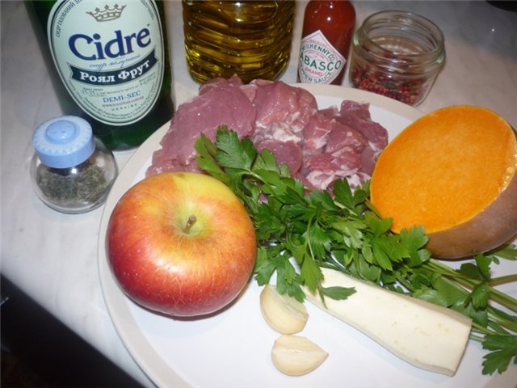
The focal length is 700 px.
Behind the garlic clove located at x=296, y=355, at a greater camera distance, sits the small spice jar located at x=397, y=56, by 11.1 cm.
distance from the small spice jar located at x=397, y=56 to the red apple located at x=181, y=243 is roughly 23.7 cm
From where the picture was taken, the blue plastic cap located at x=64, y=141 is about 42.4 cm away.
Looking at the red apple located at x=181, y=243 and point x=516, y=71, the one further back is point x=516, y=71.
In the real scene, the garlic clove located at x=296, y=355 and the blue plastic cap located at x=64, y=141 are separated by 18.8 cm, point to point.
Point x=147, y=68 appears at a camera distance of 44.9 cm.
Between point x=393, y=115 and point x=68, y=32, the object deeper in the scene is point x=393, y=115.
